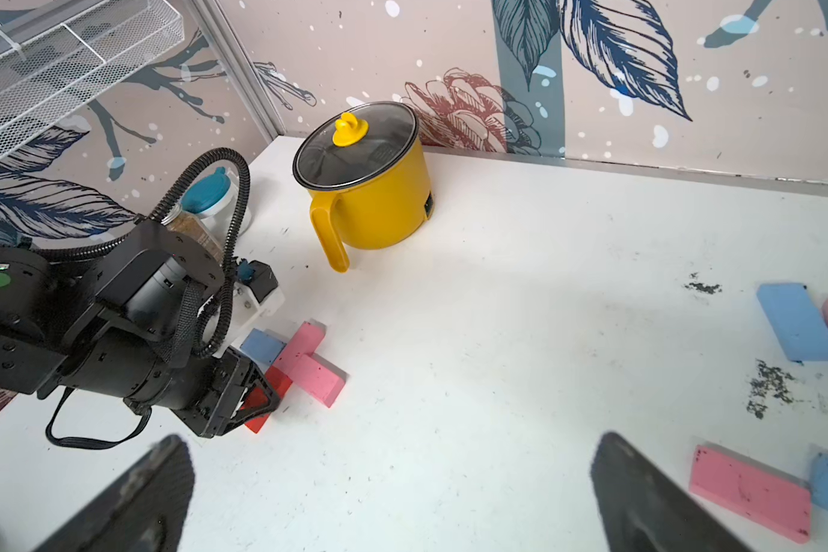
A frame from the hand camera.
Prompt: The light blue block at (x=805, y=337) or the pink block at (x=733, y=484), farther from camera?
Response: the light blue block

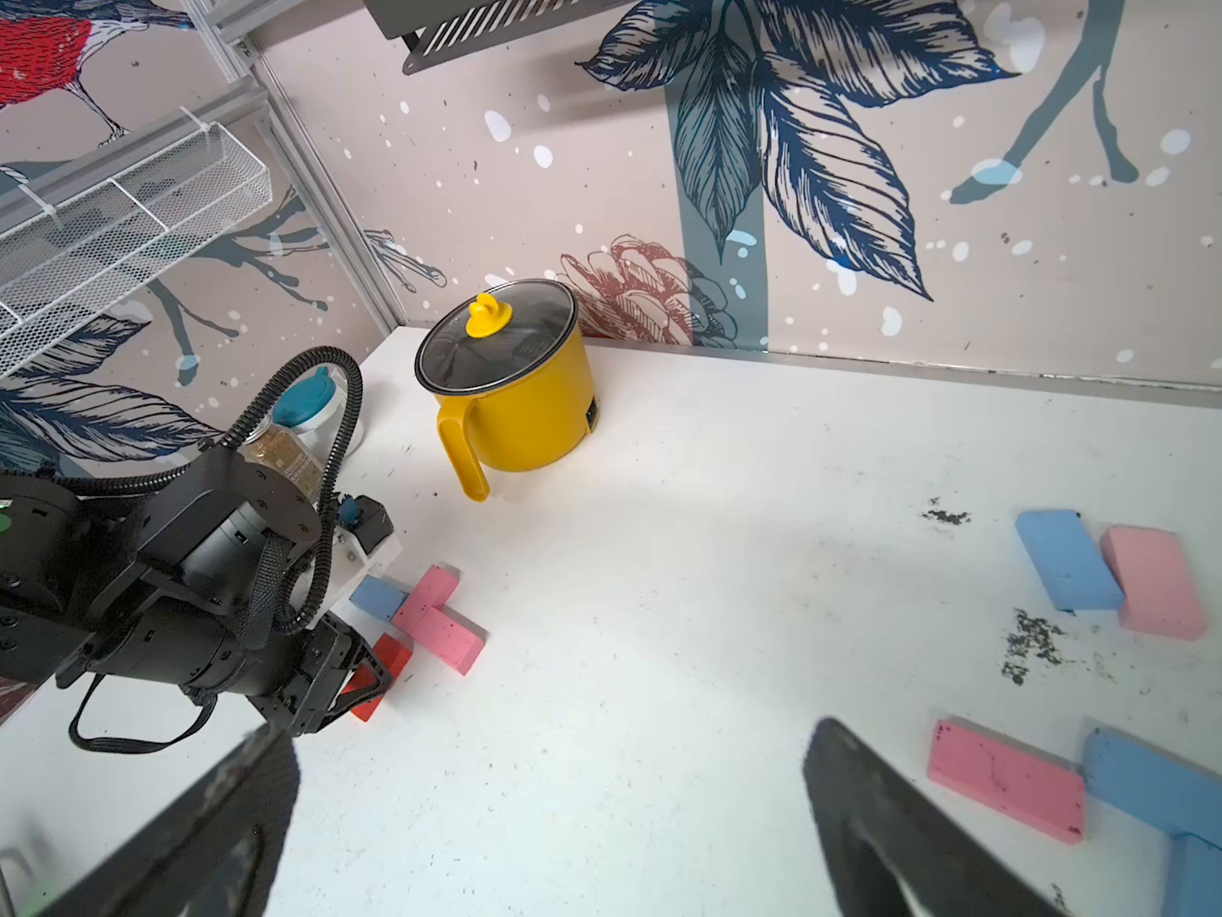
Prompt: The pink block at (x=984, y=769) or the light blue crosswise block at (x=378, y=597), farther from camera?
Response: the light blue crosswise block

